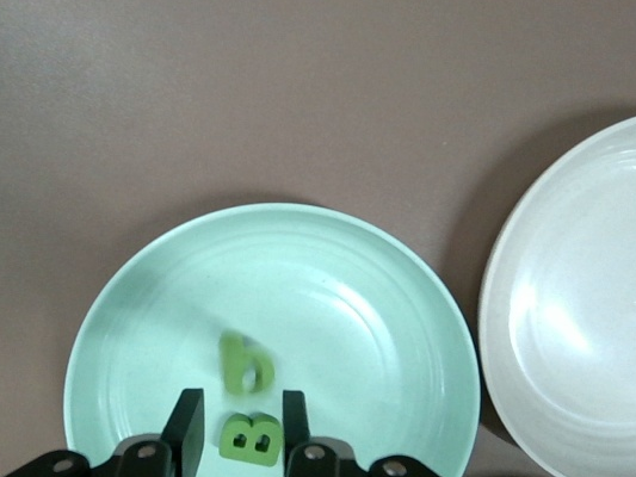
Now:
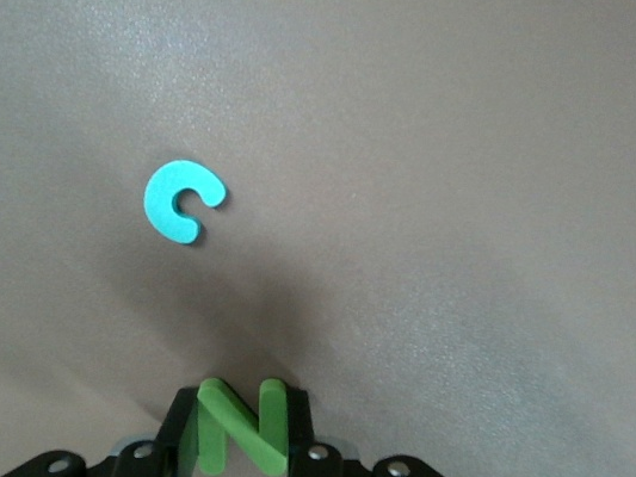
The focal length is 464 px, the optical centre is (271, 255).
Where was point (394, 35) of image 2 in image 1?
out of view
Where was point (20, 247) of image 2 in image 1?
out of view
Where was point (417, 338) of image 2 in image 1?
out of view
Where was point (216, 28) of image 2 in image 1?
out of view
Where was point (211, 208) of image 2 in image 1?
out of view
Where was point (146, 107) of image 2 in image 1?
out of view
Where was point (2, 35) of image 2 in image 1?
out of view
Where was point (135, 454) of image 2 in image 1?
on the gripper
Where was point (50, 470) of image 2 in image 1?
on the gripper
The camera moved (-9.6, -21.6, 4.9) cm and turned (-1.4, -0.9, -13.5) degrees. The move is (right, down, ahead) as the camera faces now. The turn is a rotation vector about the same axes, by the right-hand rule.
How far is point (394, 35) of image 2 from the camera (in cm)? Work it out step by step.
In image 1: out of view, so can't triangulate
Estimated depth ≈ 14.1 cm
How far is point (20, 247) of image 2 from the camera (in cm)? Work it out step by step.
In image 1: out of view, so can't triangulate
Estimated depth ≈ 15.0 cm
